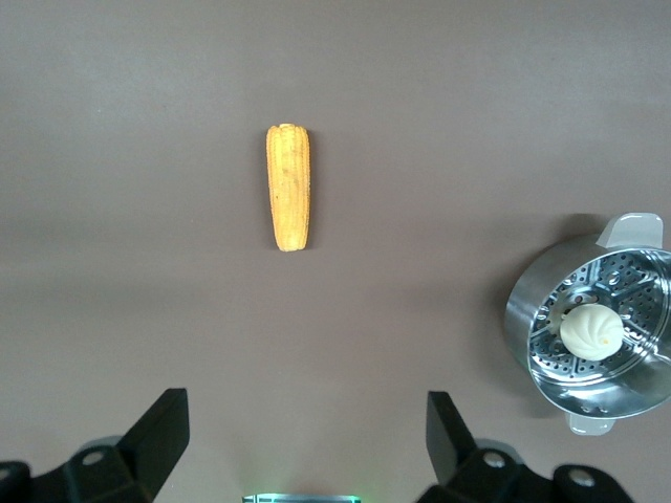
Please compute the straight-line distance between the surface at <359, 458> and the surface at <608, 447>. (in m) roughly 0.403 meters
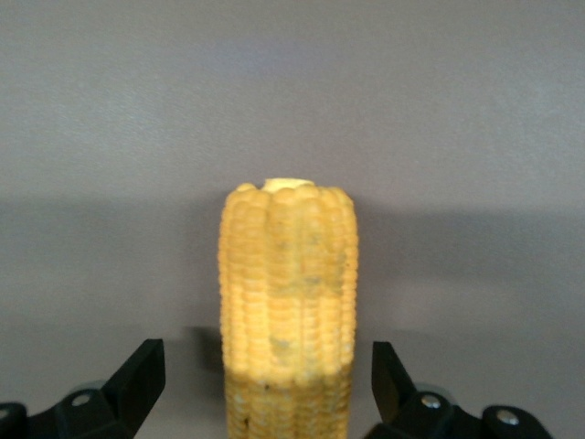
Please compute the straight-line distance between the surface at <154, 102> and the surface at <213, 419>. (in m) roughly 0.149 meters
